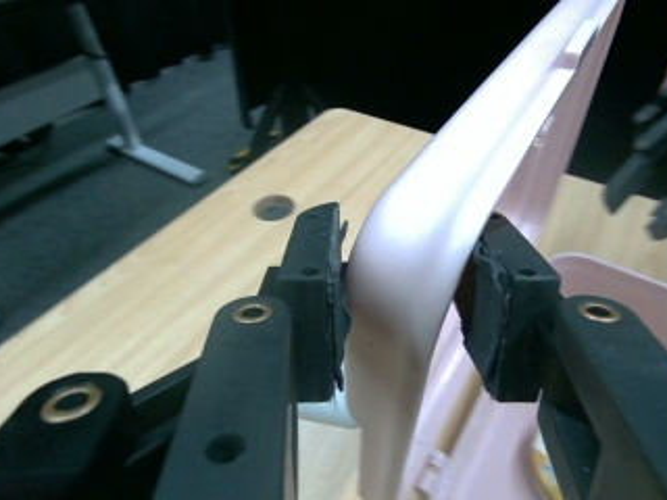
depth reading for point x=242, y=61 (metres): 1.37
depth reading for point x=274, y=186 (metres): 0.57
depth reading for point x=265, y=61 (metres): 1.41
